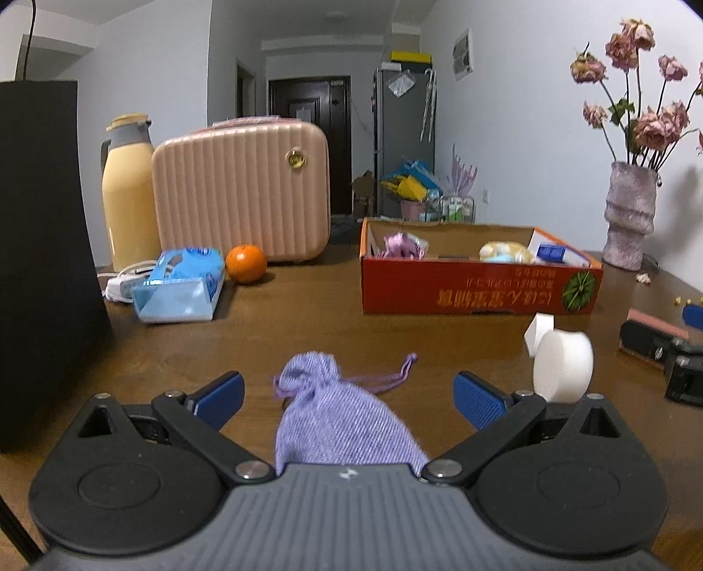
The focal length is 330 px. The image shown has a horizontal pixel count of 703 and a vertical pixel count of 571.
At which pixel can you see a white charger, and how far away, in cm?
(119,286), 39.7 cm

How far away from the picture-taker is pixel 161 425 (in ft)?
0.260

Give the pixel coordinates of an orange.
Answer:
(246, 264)

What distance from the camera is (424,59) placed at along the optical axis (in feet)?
8.377

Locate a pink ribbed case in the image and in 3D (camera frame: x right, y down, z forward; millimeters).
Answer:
(242, 202), at (-172, -145, 494)

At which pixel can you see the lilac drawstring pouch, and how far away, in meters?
(338, 417), 0.182 meters

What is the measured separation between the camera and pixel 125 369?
0.274 meters

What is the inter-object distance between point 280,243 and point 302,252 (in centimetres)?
3.8

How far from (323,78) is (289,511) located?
5.030 meters

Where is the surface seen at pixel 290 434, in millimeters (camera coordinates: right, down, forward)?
(-35, 83, 180)

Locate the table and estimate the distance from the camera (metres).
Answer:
[330, 330], 0.356 metres

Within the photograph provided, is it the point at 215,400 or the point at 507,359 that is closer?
the point at 215,400

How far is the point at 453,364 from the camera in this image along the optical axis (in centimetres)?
29.3

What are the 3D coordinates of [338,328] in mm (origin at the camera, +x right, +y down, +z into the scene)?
(-12, 39, 358)

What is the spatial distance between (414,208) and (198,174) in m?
2.370

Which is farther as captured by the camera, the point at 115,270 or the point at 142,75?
the point at 142,75

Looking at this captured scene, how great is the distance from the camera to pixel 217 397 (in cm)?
11.1

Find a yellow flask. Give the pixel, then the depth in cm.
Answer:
(130,193), 48.1 cm

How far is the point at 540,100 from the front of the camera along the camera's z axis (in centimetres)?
110.0

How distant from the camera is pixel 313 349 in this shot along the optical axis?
0.322 m

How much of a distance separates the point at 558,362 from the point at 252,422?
0.238m

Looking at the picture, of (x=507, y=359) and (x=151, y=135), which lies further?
(x=151, y=135)

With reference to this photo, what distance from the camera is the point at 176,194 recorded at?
47.6 centimetres
